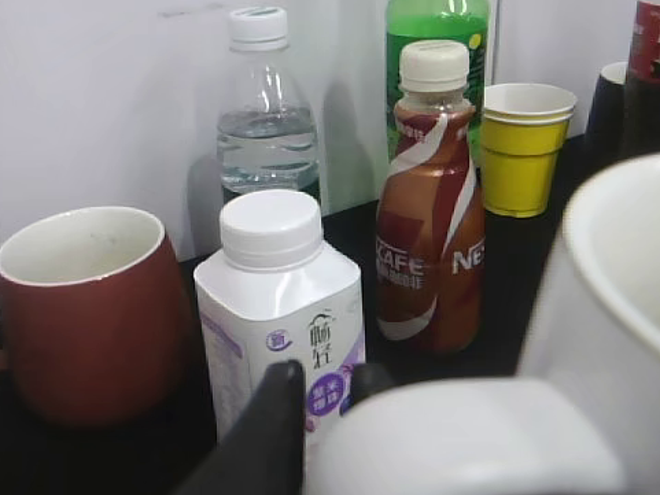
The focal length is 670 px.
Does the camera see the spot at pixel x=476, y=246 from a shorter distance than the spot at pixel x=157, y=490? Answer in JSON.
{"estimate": false}
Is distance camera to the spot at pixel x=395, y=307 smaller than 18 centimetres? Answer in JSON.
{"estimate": false}
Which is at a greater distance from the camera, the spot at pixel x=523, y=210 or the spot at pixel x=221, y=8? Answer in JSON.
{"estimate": "spot at pixel x=523, y=210"}
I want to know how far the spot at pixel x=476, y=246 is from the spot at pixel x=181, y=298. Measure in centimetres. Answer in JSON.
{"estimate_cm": 15.0}
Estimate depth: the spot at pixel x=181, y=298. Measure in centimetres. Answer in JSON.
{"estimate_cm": 33.3}
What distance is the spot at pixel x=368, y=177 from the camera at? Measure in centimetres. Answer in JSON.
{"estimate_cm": 52.8}
